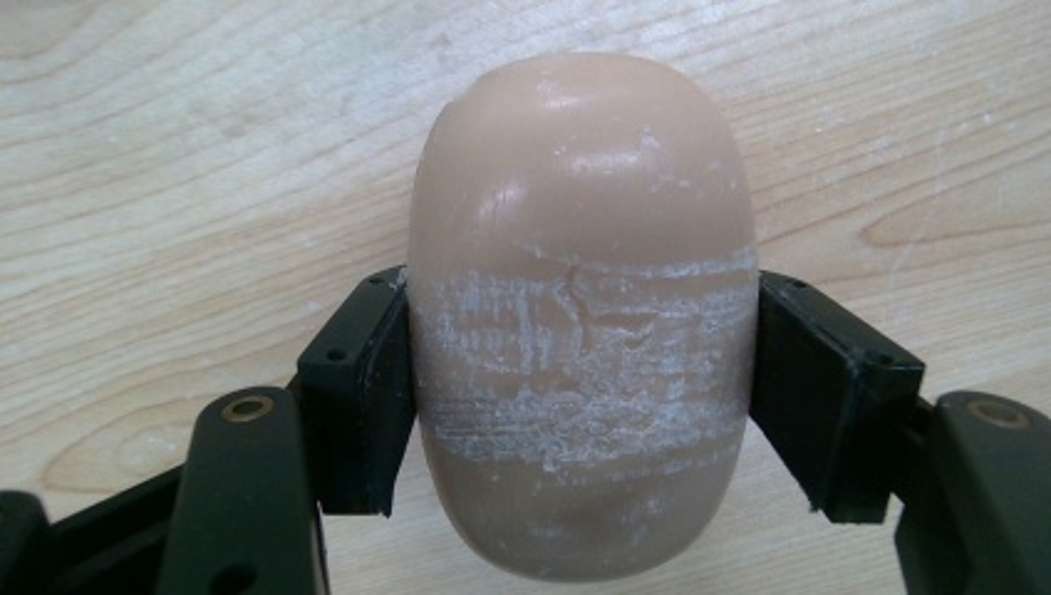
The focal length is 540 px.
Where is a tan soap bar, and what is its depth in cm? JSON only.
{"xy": [581, 231], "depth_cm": 6.8}
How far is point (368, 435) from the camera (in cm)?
6.9
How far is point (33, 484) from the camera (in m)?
0.138
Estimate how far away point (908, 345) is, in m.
0.137
